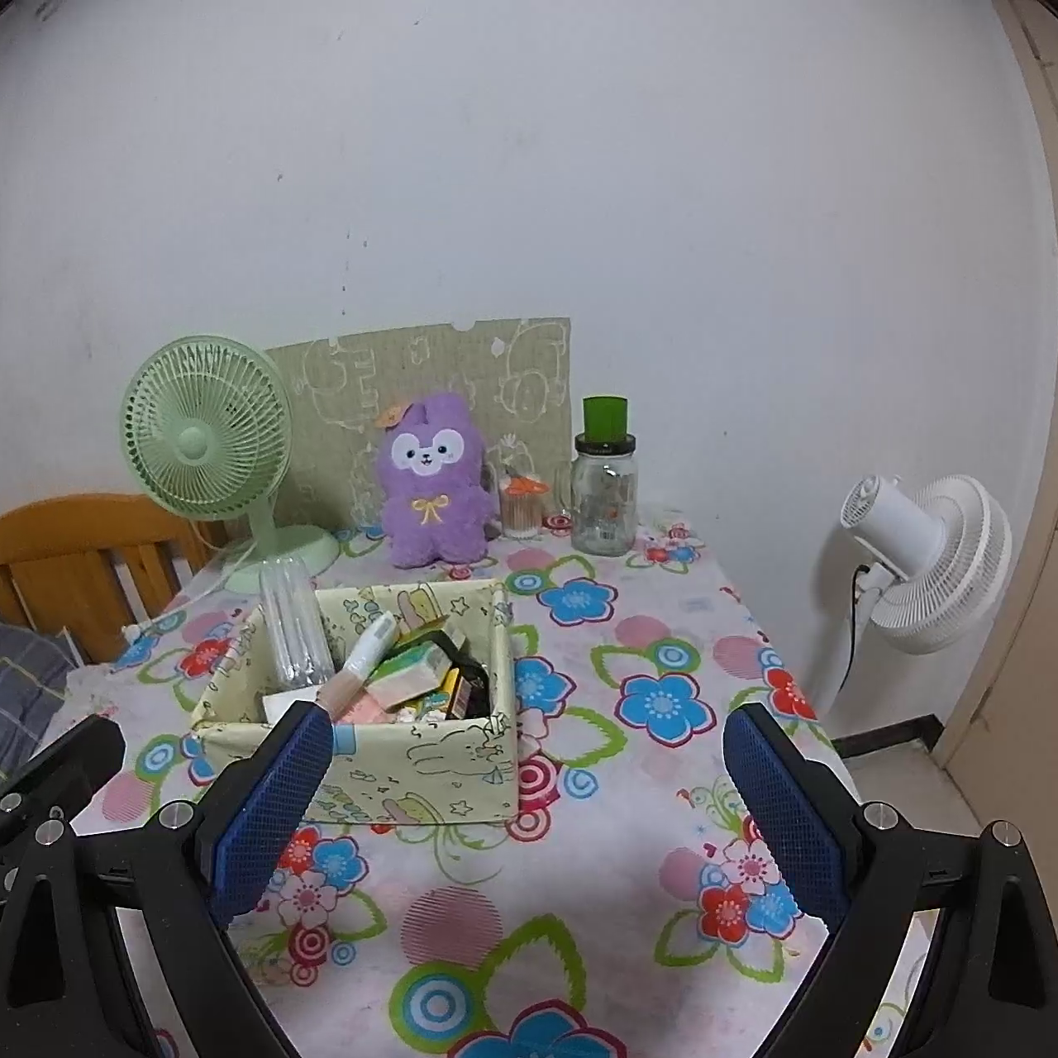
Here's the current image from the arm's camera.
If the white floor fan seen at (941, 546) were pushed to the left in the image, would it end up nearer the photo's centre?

Yes

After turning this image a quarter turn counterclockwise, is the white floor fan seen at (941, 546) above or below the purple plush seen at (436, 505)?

Above

